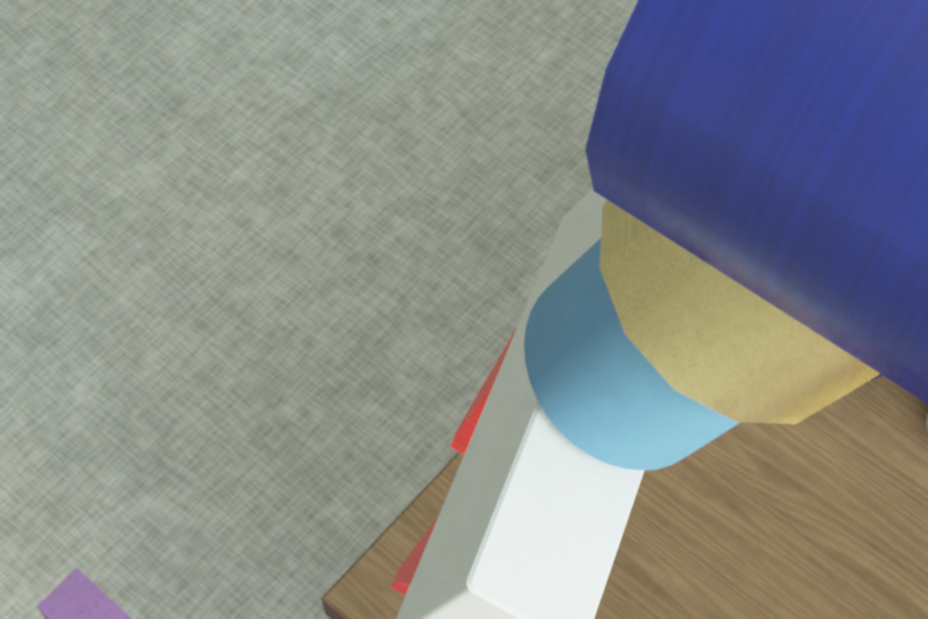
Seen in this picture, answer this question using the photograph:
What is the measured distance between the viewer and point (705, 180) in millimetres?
290

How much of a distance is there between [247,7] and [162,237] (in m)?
0.353

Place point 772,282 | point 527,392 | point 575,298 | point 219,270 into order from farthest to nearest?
point 219,270 → point 527,392 → point 575,298 → point 772,282

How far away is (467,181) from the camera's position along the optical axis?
1.961m

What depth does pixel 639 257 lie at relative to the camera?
1.104 ft

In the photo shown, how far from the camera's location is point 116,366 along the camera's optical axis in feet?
6.077

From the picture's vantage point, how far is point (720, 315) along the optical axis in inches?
12.71

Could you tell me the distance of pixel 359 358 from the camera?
6.071ft

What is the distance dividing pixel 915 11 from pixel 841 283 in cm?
4.8

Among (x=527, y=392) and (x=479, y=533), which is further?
(x=527, y=392)

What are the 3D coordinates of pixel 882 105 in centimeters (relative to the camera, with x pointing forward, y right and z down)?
(26.7, 6.8, -3.3)

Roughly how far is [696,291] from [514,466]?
8.2cm

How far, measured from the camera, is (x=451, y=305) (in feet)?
6.170

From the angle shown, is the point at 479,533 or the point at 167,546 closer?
the point at 479,533

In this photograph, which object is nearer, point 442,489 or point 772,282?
point 772,282

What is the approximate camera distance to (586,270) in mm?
375

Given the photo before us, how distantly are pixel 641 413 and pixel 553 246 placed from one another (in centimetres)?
11.3

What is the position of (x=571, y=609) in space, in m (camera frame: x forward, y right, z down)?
(0.376, 0.025, 0.069)

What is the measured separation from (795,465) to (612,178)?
0.576m

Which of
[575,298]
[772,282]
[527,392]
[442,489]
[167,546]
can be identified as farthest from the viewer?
[167,546]

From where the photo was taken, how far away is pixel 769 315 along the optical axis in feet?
1.030

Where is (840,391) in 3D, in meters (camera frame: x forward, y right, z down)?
(0.337, 0.078, 0.017)
